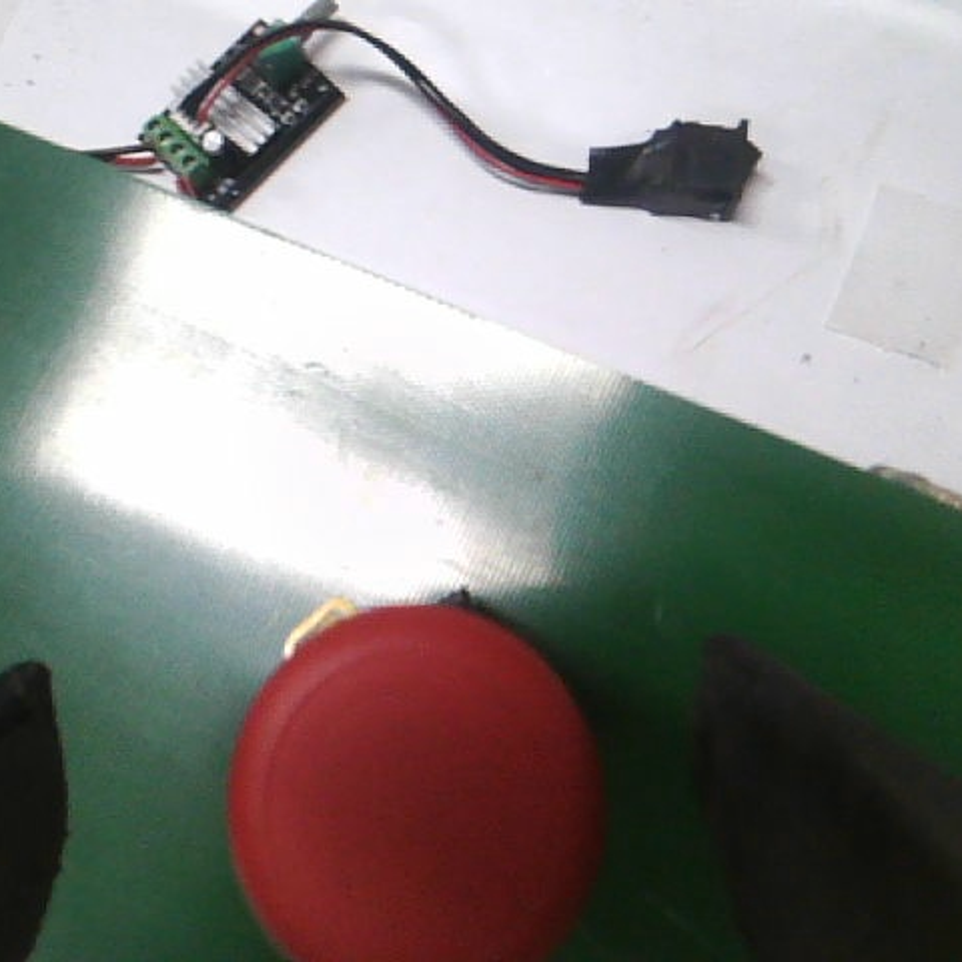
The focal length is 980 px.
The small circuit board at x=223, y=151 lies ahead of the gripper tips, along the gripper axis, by 18 cm.
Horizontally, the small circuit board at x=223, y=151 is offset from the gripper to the left.
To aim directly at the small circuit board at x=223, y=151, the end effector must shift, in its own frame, up.
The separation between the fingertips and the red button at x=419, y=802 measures 1 cm.
